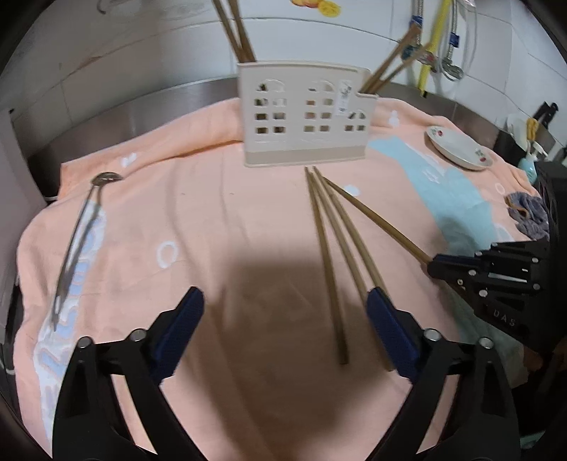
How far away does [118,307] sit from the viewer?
14.1cm

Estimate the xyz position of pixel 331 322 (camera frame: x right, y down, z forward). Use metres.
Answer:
(0.034, 0.069, 0.148)

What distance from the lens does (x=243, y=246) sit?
0.195 m

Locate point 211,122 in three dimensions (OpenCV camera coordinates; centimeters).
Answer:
(-11.6, -16.6, 29.8)

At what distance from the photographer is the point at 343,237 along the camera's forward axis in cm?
20.6

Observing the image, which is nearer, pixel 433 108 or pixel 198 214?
pixel 198 214

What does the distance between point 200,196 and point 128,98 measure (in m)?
0.251

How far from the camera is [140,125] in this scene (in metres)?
0.274

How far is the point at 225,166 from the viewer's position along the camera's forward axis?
0.289 m

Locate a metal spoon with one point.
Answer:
(81,231)

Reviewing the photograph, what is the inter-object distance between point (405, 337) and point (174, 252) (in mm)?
192

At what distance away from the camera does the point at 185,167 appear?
28.5cm

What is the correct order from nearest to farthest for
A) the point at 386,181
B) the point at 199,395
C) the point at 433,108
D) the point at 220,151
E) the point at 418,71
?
the point at 199,395 → the point at 386,181 → the point at 220,151 → the point at 418,71 → the point at 433,108

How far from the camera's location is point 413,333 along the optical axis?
0.066m

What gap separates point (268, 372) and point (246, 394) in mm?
22

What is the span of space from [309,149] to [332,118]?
0.179 ft

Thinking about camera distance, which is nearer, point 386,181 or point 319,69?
point 319,69

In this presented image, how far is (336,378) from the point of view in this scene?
0.393 ft

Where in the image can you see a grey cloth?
(528, 213)
